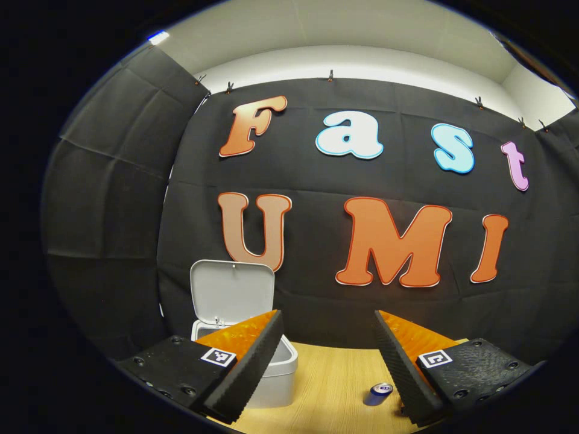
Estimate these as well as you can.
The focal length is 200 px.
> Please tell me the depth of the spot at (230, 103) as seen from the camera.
85 centimetres.
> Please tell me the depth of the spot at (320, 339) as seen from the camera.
64 centimetres.
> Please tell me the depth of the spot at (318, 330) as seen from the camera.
64 centimetres.
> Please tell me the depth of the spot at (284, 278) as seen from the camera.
67 centimetres.
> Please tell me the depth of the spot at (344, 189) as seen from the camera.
62 centimetres.
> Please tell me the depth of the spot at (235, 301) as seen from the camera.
44 centimetres.
